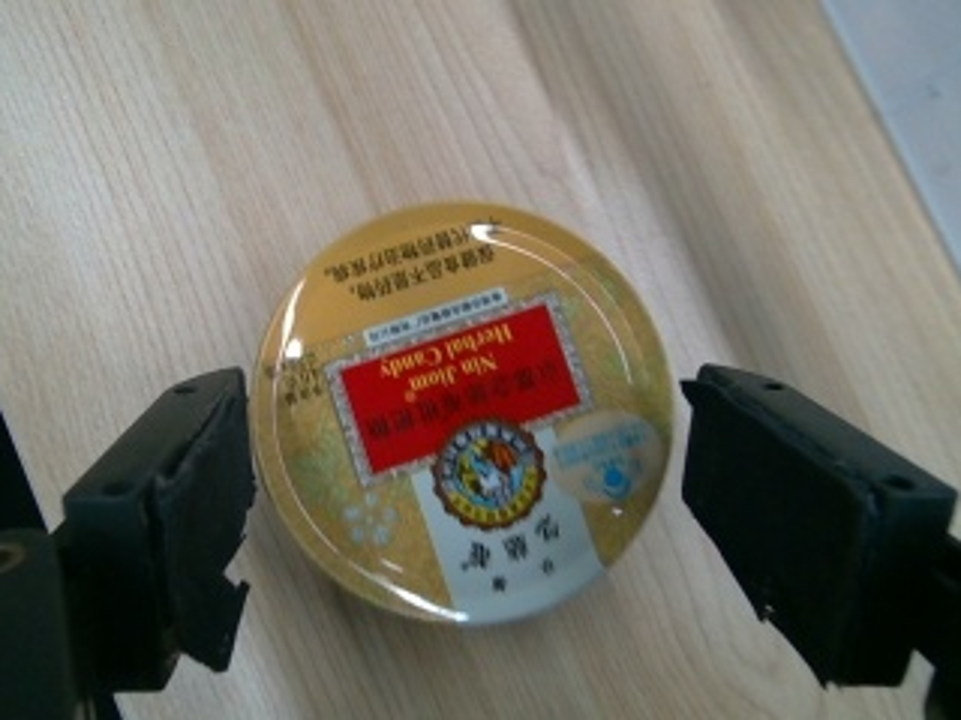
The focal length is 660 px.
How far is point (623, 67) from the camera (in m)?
0.14
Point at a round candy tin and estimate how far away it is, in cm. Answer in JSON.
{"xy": [460, 412], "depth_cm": 10.5}
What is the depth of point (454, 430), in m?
0.10
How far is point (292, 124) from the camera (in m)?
0.14
